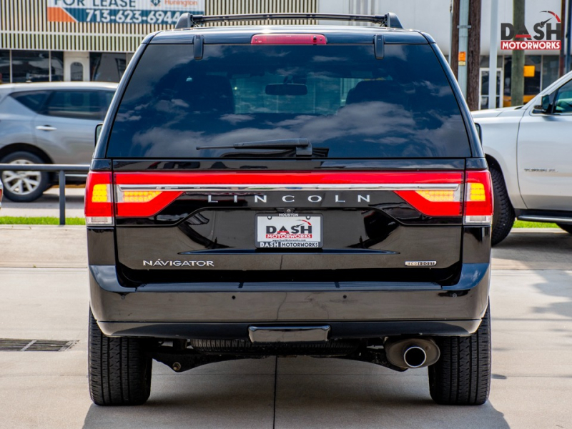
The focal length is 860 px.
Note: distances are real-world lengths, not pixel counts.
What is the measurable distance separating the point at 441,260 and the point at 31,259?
19.8 ft

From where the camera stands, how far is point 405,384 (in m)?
4.82

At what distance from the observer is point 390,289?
142 inches

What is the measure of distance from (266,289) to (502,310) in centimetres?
356

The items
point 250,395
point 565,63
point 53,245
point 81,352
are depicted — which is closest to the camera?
point 250,395

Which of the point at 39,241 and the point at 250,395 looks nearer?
the point at 250,395

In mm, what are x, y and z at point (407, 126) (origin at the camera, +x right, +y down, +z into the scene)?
(518, -372, 3639)

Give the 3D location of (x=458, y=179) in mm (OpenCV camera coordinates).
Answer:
(736, -148, 3648)

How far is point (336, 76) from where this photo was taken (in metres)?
3.80

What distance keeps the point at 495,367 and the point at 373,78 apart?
2234 millimetres

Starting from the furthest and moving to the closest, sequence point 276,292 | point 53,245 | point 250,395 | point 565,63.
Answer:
point 565,63, point 53,245, point 250,395, point 276,292

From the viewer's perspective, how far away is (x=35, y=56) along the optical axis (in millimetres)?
29938

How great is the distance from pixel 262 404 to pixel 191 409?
0.36m

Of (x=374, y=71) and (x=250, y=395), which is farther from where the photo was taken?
(x=250, y=395)

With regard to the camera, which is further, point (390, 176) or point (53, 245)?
point (53, 245)

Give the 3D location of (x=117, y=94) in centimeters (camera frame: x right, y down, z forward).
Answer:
(-73, -52, 371)

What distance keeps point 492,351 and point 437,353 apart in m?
1.70

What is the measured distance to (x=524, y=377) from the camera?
4.92 metres

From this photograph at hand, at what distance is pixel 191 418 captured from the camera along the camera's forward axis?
4.18 metres

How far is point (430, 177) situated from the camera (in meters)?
3.63

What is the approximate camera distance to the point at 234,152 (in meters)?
3.61

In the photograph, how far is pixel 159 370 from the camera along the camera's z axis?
514 centimetres

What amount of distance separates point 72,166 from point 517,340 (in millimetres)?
6517
